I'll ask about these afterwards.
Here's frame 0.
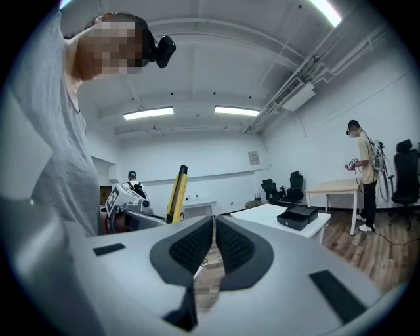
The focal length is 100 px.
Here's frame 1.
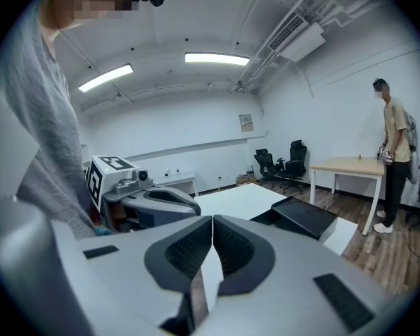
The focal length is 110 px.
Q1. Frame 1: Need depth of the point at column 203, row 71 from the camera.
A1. That's 6.9ft.

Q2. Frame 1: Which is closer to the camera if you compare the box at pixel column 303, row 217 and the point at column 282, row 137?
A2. Looks like the box at pixel column 303, row 217.

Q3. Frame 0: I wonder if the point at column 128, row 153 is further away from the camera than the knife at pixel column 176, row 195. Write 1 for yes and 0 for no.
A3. 1

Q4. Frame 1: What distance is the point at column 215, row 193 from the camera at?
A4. It's roughly 3.2ft from the lens.

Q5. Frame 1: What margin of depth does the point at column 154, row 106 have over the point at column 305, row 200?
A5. Roughly 3.1ft.

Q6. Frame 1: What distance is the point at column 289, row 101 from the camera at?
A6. That's 6.4ft.

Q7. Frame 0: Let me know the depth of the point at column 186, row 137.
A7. Close to 11.0ft.

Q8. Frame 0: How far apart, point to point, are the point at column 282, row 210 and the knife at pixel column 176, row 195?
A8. About 4.0ft, straight-line.

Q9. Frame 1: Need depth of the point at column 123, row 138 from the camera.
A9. Maybe 8.1ft.

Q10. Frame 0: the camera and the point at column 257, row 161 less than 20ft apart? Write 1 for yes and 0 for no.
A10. 1

